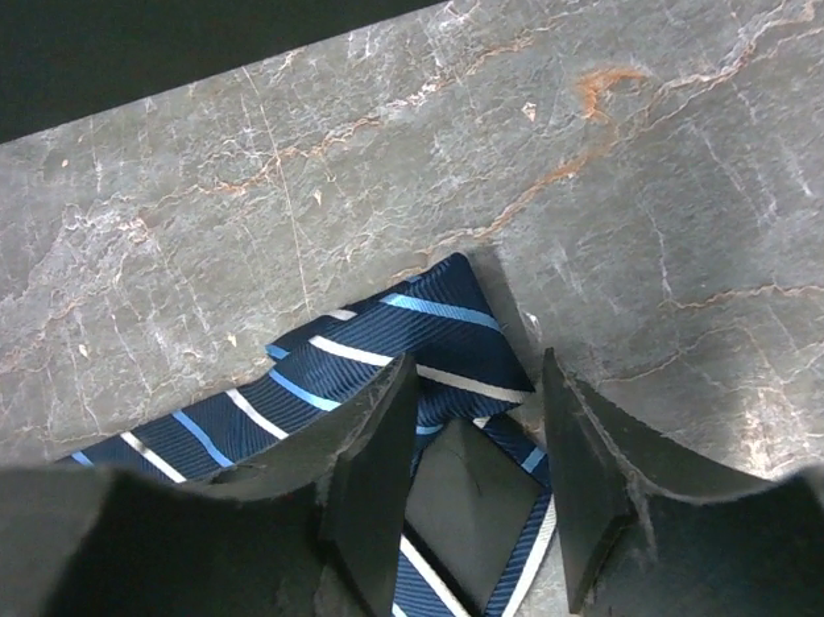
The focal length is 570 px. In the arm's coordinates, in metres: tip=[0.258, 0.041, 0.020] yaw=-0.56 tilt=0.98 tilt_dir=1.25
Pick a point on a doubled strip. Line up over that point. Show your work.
Doubled strip: at (128, 438)
Going straight down, the gripper lands at: (482, 366)
Error right in the picture ≈ -0.134 m
Error up in the picture ≈ -0.029 m
Picture right, in the arm's axes = (cos(yaw), sin(yaw)) = (cos(-0.56), sin(-0.56)) = (0.847, -0.531)
Picture up, in the arm's axes = (-sin(yaw), cos(yaw)) = (0.531, 0.847)
Move = error right × picture right + error up × picture up = -0.134 × (0.847, -0.531) + (-0.029) × (0.531, 0.847) = (-0.129, 0.047) m
New position = tip + move = (0.258, 0.041) + (-0.129, 0.047) = (0.129, 0.088) m
Distance to move = √((-0.129)² + 0.047²) = 0.137 m
Lined up before moving (within 0.02 m)? 0.137 ≥ 0.02, so no
